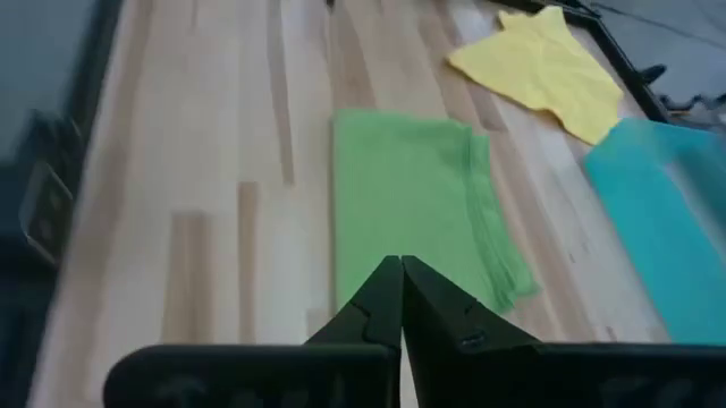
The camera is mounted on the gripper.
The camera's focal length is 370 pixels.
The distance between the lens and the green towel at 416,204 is 32.8 cm.
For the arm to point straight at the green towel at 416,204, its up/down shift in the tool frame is 5.8 cm down.
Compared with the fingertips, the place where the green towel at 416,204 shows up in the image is higher.
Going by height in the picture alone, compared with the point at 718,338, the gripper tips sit higher.
